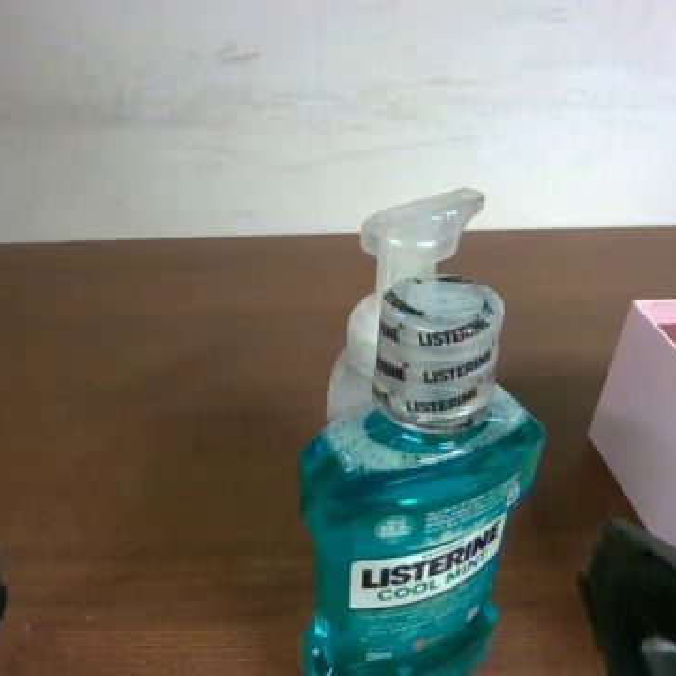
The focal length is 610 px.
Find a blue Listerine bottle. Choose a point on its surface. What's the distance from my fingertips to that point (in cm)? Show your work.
Where the fingertips would meet: pixel (291, 555), depth ≈ 9.5 cm
Blue Listerine bottle: pixel (419, 462), depth ≈ 16.5 cm
Forward = object depth − fingertip depth = 16.5 − 9.5 = 7.0 cm
Right of the fingertips ≈ 3.4 cm
Down from the fingertips ≈ 0.0 cm
Distance = √(forward² + right² + down²) = √(7.0² + 3.4² + 0.0²) = 7.8 cm
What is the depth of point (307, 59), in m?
0.535
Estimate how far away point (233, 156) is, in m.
0.583
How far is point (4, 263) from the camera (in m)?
0.584
